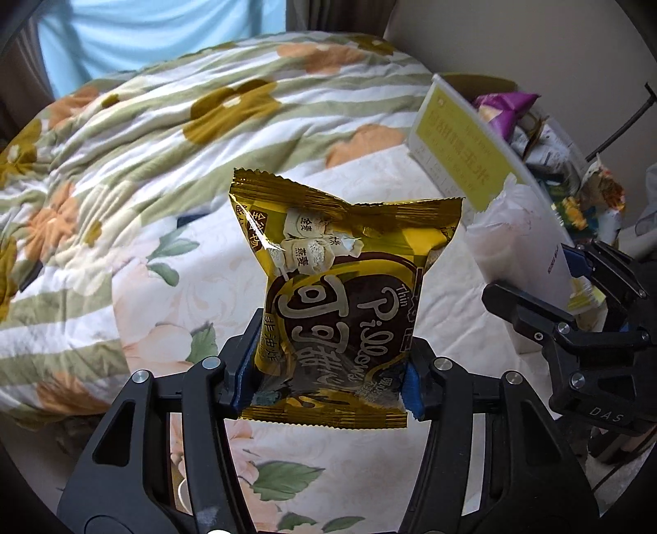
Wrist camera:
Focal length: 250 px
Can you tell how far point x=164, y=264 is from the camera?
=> about 21.7 cm
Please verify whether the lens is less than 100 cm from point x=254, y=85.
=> yes
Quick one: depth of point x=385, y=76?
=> about 72.4 cm
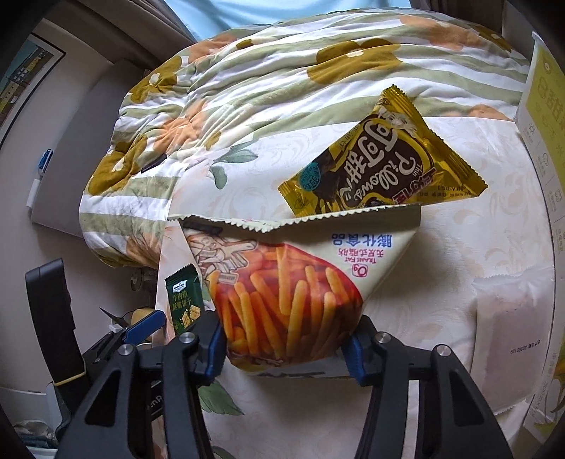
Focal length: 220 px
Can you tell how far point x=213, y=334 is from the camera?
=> about 8.1 cm
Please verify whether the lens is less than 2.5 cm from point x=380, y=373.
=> no
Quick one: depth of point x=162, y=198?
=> about 58.2 cm
